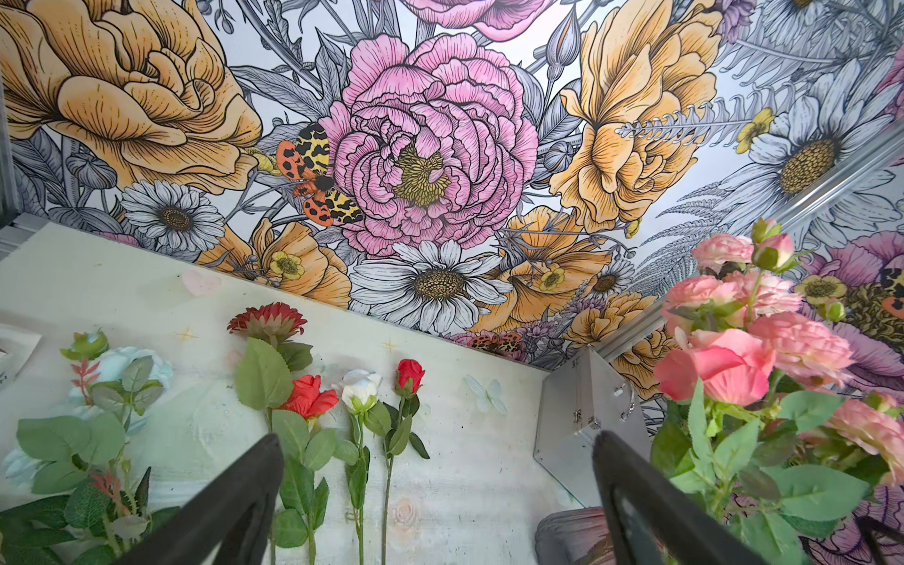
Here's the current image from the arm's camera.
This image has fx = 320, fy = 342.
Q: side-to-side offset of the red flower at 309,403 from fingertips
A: Should be 18 centimeters left.
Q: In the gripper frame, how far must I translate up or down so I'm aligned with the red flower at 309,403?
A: Go 25 centimeters down.
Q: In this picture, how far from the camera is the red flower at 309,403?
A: Its depth is about 43 centimeters.
